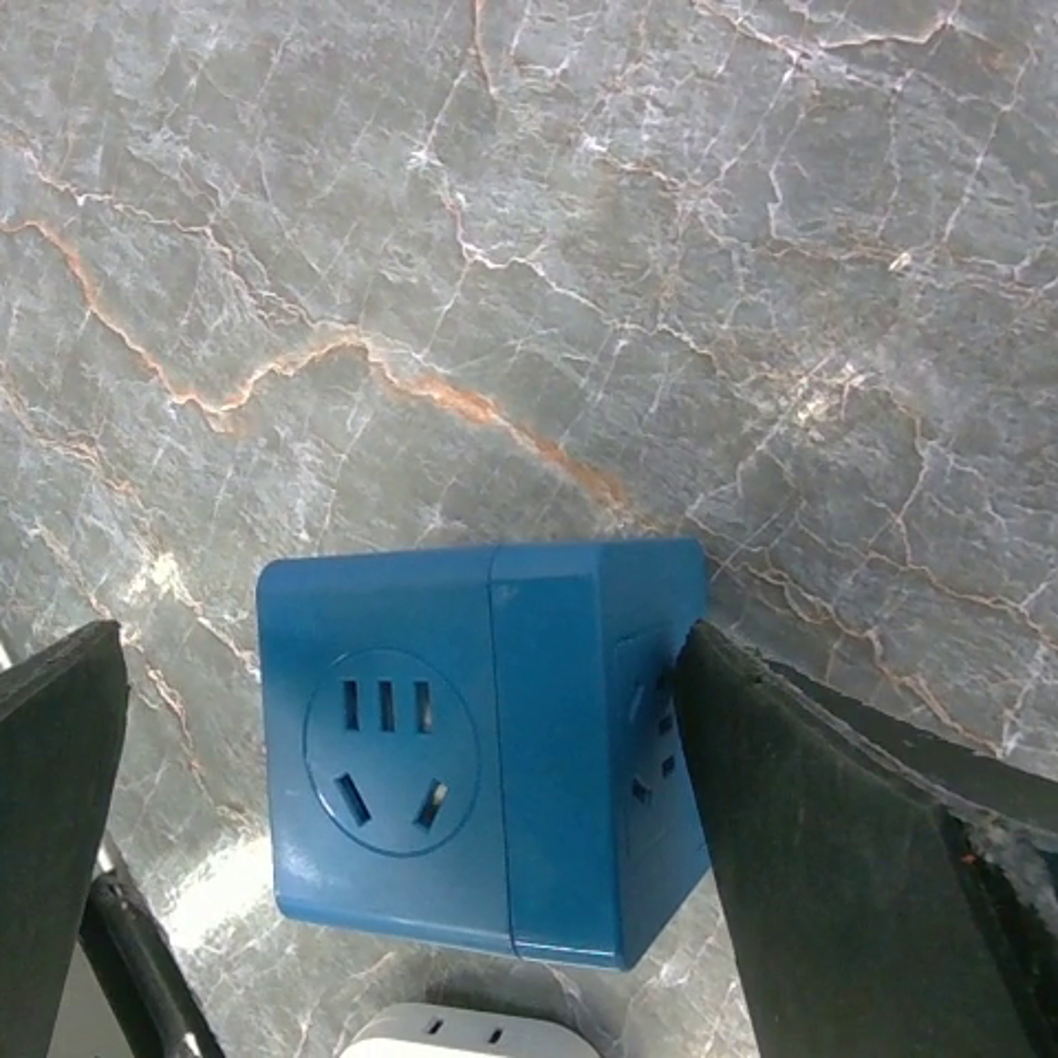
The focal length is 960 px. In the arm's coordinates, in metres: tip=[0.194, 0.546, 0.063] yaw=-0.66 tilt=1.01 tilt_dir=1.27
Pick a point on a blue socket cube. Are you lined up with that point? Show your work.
Blue socket cube: pixel (483, 748)
Where the gripper would land if lowered vertically: (399, 639)
Error right in the image ≈ 0.017 m
Error up in the image ≈ -0.014 m
Image right, in the arm's axes = (cos(yaw), sin(yaw)) = (cos(-0.66), sin(-0.66)) = (0.790, -0.613)
Image up, in the arm's axes = (-sin(yaw), cos(yaw)) = (0.613, 0.790)
Move = error right * image right + error up * image up = 0.017 * (0.790, -0.613) + (-0.014) * (0.613, 0.790) = (0.005, -0.021) m
Goal = tip + move = (0.194, 0.546) + (0.005, -0.021) = (0.199, 0.525) m
Length of the move = sqrt(0.005^2 + (-0.021)^2) = 0.022 m
Lined up (within 0.02 m)? 0.022 >= 0.02, so no
